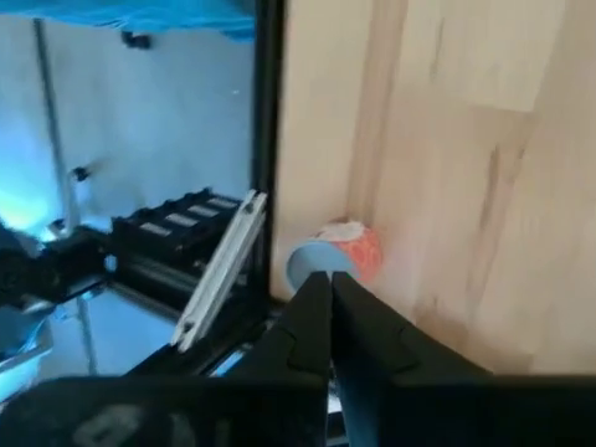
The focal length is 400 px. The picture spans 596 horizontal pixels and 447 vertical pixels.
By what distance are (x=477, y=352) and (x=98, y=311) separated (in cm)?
178.9

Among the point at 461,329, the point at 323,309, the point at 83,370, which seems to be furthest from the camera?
the point at 83,370

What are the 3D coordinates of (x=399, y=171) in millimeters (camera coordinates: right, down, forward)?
(80, -41, 316)

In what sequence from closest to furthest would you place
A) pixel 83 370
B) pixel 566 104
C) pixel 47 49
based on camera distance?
pixel 566 104, pixel 47 49, pixel 83 370

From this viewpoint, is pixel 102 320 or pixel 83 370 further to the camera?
pixel 83 370

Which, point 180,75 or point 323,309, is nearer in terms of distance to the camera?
point 323,309

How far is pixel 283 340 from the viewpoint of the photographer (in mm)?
66

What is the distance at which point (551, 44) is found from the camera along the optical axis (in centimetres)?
24.4

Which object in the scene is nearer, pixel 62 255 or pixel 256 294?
pixel 256 294

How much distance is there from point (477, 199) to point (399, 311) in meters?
0.121

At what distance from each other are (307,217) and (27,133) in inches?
73.78

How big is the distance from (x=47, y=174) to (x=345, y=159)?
6.058 ft

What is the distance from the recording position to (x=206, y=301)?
343 millimetres

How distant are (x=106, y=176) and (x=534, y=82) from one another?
5.223ft

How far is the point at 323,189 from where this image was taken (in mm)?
355

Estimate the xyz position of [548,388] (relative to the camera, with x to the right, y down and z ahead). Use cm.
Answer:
(2.1, 1.4, 3.4)

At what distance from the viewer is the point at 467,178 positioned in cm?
29.2

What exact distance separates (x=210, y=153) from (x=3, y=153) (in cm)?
131.9

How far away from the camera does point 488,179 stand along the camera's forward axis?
11.24 inches

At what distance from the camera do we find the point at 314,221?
0.370 metres

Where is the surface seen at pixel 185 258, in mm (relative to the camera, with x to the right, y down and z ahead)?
(-131, 41, 467)

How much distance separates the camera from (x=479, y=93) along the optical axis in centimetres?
27.1

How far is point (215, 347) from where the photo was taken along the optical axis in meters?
0.336
